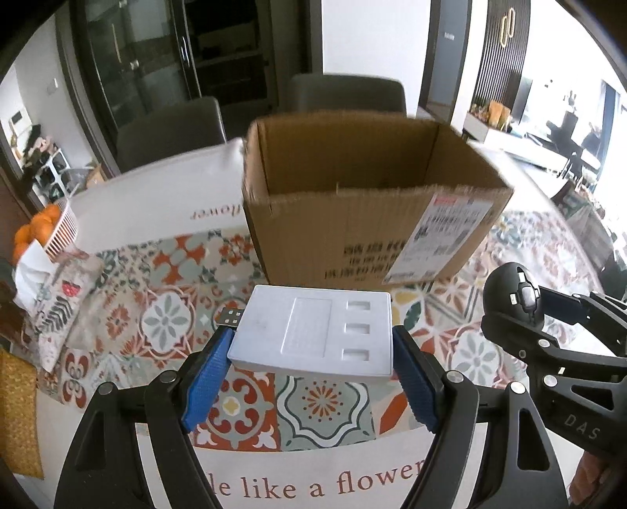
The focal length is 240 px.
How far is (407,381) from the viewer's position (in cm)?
8.6

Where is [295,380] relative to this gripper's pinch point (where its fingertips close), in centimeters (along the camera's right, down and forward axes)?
(-1.5, 8.1, 9.4)

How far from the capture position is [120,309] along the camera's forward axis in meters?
0.269

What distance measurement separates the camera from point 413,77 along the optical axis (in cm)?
100.2

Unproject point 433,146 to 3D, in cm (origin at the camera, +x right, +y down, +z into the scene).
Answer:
(16.5, -16.2, 26.6)

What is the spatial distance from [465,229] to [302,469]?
0.279 metres

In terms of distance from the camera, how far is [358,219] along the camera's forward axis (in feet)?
0.551

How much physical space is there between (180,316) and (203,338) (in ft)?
0.156

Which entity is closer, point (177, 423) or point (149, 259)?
point (177, 423)

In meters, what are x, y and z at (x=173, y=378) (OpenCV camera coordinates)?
(-0.050, 0.041, 0.070)

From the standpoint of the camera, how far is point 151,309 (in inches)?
10.63

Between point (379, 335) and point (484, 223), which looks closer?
point (379, 335)

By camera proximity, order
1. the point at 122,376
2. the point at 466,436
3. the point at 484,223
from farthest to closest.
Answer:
the point at 122,376, the point at 484,223, the point at 466,436

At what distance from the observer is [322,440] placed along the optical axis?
0.189 m

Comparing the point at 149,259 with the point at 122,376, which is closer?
the point at 122,376

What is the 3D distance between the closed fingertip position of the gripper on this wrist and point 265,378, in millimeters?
133

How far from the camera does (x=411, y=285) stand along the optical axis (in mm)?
281

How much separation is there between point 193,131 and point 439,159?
0.581m

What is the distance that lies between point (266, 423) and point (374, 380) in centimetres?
16.2

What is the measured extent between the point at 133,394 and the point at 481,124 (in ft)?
9.093

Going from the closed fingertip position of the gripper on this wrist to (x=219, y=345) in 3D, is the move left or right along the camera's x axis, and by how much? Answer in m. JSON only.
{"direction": "left", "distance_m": 0.040}

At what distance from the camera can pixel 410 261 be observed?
0.745ft

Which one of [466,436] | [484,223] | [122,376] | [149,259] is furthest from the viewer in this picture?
[149,259]

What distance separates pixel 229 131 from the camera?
211.5 centimetres

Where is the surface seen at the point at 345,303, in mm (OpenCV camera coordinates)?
(17, 19, 120)

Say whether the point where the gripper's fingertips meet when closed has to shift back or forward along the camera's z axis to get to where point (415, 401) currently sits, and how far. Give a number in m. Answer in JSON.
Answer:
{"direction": "back", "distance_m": 0.055}

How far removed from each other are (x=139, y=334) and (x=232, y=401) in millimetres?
158
